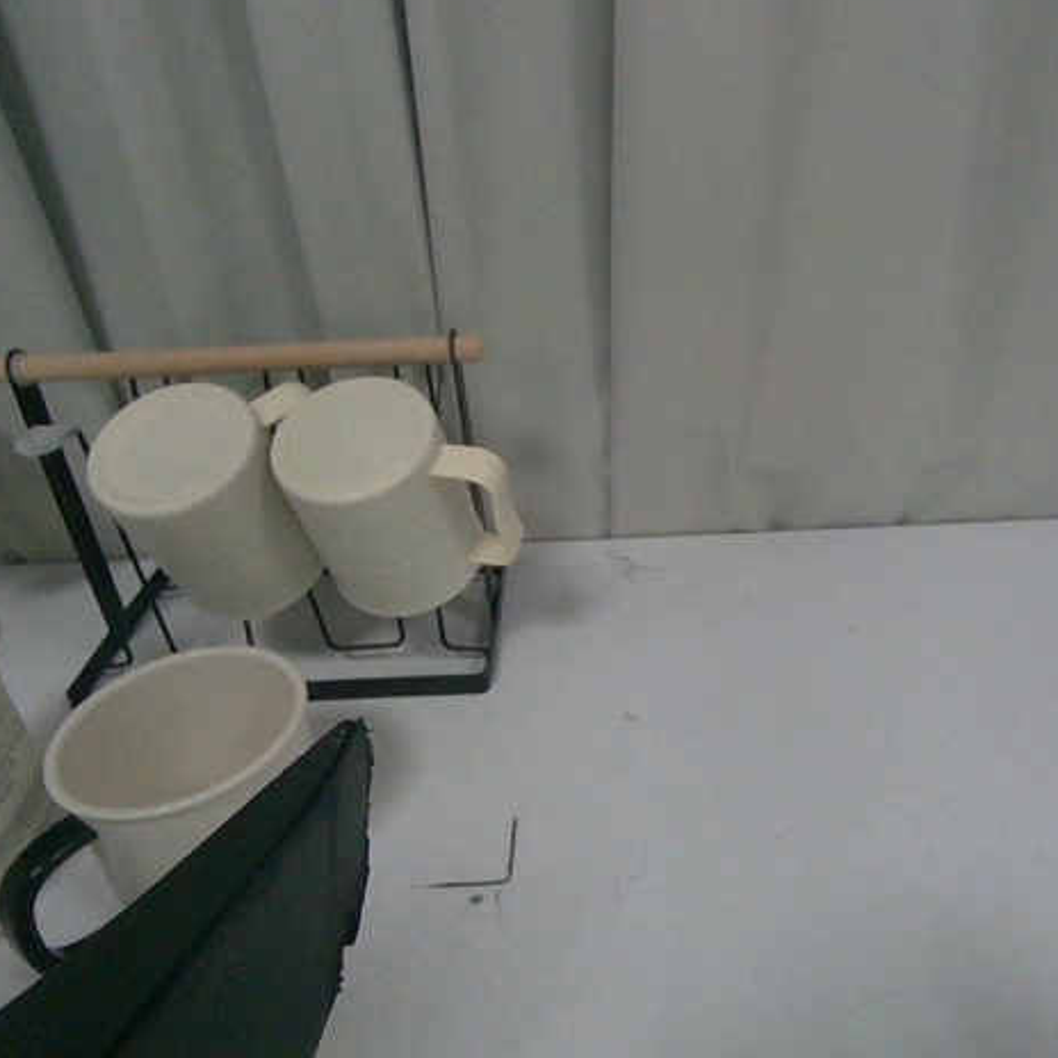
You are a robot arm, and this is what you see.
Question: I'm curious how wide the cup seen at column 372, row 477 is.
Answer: 8.0 cm

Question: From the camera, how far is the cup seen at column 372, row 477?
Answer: 39.3 cm

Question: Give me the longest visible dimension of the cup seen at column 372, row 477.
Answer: 11.8 cm

